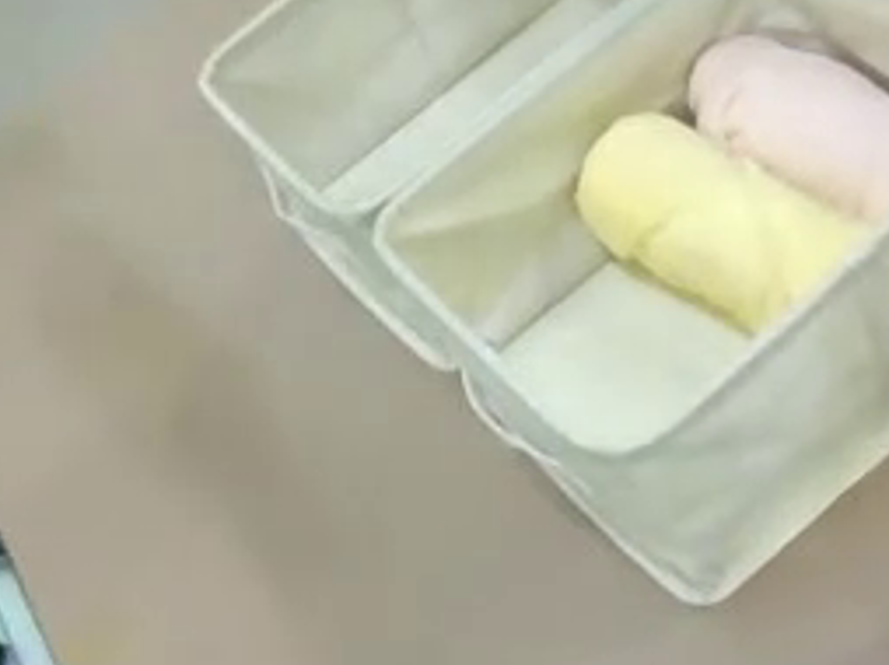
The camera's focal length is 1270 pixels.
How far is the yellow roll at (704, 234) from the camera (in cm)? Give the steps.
Actual span ≈ 8.0 cm
Edges: (673, 290), (746, 162)
Span in the image = sqrt((746 - 673)^2 + (290 - 162)^2) = 147 px
Distance from the camera = focal length * actual span / span in the image = 1270 * 8.0 / 147 = 69.1 cm
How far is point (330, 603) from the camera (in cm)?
68.9
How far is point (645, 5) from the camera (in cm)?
65.6
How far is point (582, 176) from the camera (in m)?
0.695
